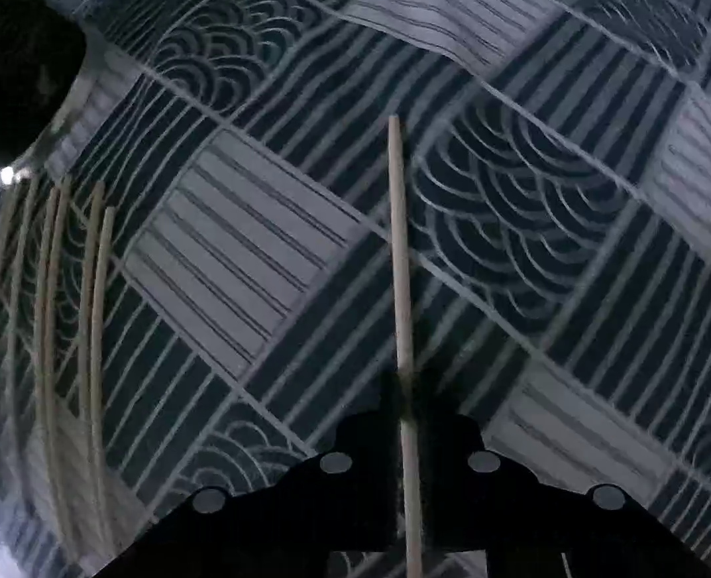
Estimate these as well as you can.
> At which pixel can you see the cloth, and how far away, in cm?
566,213, 13cm
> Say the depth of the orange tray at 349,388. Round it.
orange tray not found
